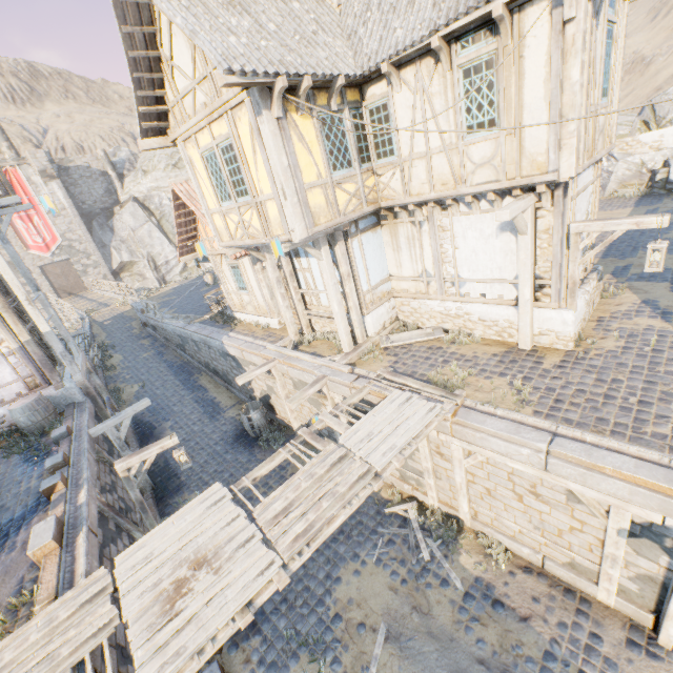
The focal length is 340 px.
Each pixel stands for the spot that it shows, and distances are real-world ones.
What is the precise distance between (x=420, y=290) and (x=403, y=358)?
2366 millimetres

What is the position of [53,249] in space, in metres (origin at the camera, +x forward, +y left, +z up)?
(37.41, 31.50, 9.64)

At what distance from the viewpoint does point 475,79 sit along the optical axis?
6637mm

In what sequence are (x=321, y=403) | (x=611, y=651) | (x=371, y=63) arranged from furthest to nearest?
(x=321, y=403)
(x=371, y=63)
(x=611, y=651)

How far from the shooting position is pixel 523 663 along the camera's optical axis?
6.00 meters

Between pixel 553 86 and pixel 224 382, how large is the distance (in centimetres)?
1572

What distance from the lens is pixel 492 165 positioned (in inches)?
281

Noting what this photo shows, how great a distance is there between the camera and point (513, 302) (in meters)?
8.76

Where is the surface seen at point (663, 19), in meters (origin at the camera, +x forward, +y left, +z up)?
(65.25, -63.31, 61.48)

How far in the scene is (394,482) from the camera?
9.71m

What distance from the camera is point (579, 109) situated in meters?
6.02

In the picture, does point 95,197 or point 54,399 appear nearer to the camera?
point 54,399

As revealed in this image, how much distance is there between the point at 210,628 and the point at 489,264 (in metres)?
9.14

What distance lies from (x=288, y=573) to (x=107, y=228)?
49652 mm

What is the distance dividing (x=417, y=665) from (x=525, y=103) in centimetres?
1071

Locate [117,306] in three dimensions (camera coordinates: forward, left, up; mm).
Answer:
(27031, 17613, 2407)

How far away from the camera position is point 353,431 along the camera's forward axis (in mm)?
7160

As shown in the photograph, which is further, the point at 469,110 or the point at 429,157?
the point at 429,157

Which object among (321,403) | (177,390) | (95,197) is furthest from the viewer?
(95,197)

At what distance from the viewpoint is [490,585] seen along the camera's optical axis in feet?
23.4

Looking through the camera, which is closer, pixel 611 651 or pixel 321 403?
pixel 611 651

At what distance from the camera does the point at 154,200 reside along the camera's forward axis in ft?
143

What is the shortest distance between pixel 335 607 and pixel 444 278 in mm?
8669
